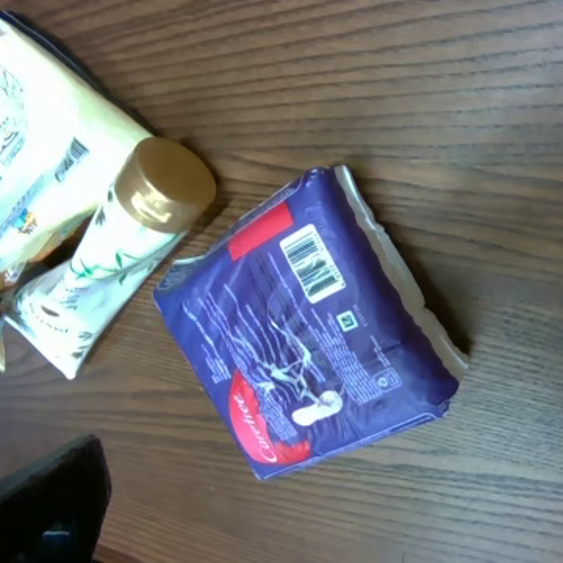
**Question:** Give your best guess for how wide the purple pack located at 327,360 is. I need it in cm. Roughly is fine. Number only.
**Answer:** 12

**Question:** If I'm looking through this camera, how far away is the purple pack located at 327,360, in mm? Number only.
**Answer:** 238

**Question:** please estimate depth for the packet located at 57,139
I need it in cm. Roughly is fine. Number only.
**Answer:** 29

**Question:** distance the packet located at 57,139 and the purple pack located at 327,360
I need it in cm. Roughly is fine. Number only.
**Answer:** 21

